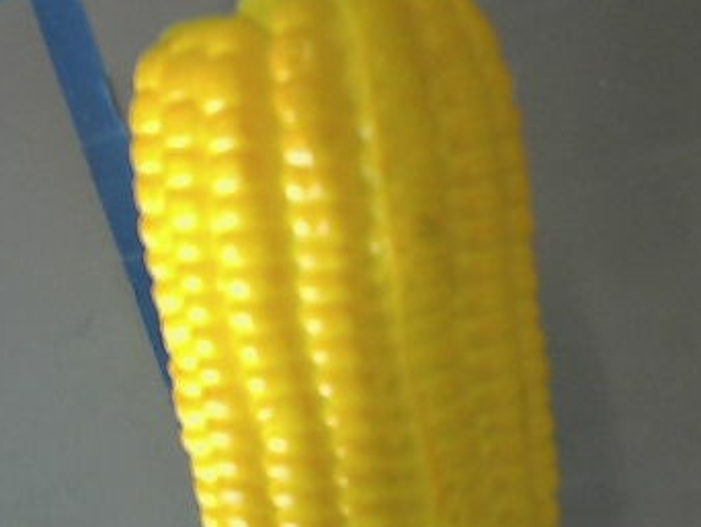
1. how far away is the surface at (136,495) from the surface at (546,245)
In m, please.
0.106
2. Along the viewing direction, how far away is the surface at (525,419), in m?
0.117
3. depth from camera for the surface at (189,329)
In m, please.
0.111
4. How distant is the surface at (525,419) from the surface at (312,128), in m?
0.045
